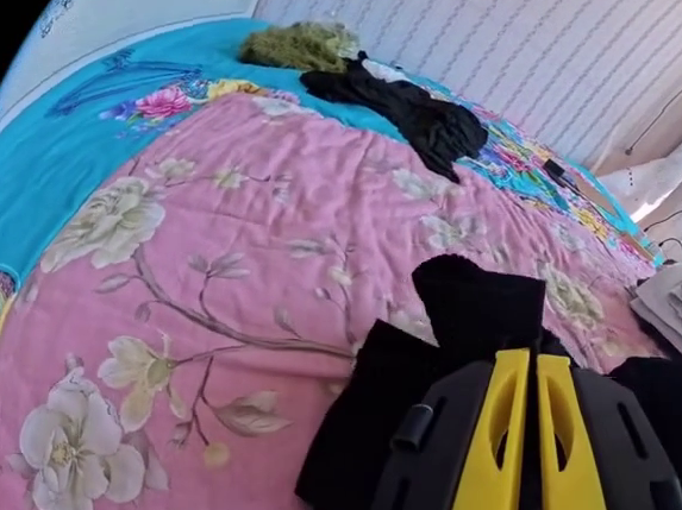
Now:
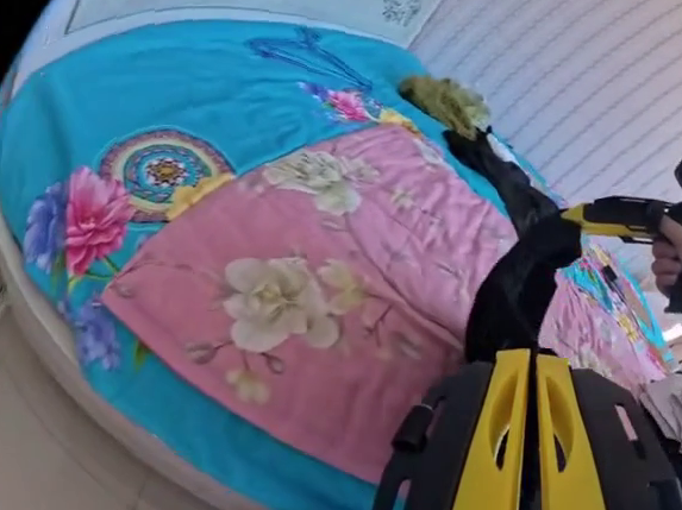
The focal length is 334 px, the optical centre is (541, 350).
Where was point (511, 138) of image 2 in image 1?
[396, 58]
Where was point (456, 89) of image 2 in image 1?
[308, 28]
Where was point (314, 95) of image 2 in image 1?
[118, 116]
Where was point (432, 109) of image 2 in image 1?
[282, 59]
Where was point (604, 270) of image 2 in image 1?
[546, 166]
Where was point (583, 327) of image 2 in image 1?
[538, 244]
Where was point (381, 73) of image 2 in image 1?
[214, 50]
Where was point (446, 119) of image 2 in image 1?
[303, 62]
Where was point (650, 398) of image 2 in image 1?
[644, 305]
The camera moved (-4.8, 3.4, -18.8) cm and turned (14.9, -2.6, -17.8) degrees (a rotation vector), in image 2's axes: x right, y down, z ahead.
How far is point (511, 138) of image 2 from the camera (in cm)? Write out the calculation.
Same point in image 1: (396, 58)
Lens distortion: too large to triangulate
Depth ≈ 165.0 cm
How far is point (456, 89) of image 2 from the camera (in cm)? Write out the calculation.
Same point in image 1: (308, 28)
Lens distortion: too large to triangulate
Depth ≈ 103.6 cm
